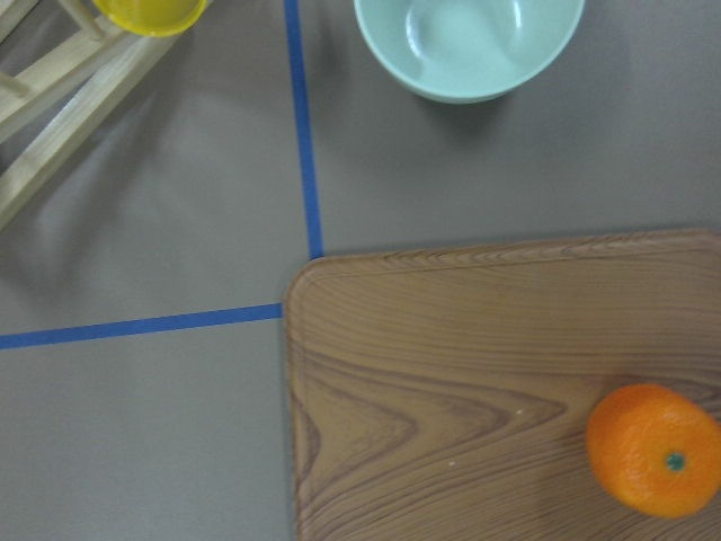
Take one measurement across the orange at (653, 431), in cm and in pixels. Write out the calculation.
Physical size: about 7.1 cm
Opposite edges: (653, 384), (653, 515)
Apparent size = 515 - 384 = 131 px
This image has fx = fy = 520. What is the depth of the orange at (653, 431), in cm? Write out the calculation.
Distance = focal length * physical size / apparent size = 520 * 7.1 / 131 = 28.2 cm
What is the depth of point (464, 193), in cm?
35.5
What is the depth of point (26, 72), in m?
0.315
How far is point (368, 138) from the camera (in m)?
0.362
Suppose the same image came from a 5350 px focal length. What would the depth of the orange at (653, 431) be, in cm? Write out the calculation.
Distance = focal length * physical size / apparent size = 5350 * 7.1 / 131 = 290.0 cm
